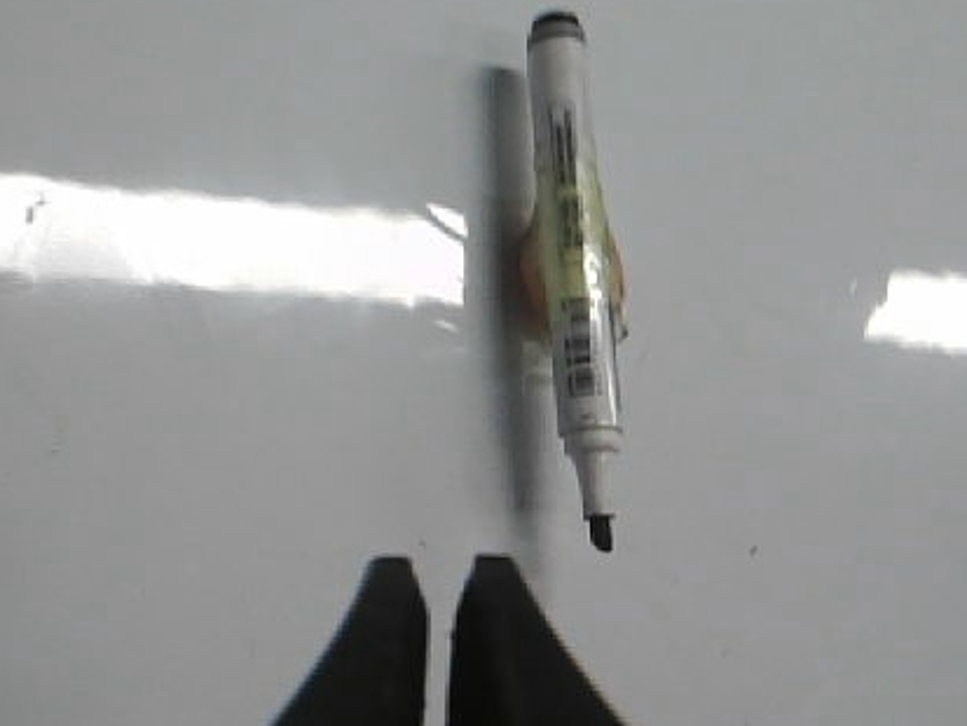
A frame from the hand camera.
> Left or right: which way must the jaws travel to line up with the marker located at (577, 254)?
right
> Along the approach direction, how far is the marker located at (577, 254) past the fingertips?
0.161 m
